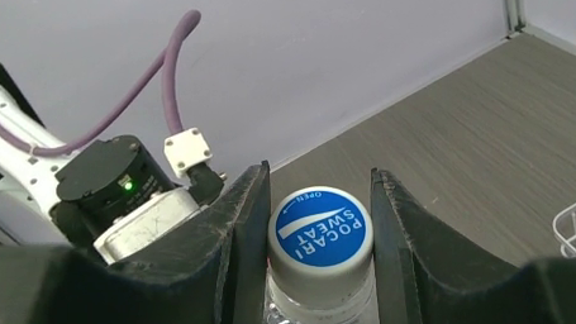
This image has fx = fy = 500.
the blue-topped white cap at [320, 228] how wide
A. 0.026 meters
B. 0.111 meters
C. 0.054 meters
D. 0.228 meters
A
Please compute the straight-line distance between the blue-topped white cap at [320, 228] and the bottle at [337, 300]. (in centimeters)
2.1 centimeters.
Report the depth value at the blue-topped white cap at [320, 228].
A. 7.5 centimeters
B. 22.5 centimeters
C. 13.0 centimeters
C
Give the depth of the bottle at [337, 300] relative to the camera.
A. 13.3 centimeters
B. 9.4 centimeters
A
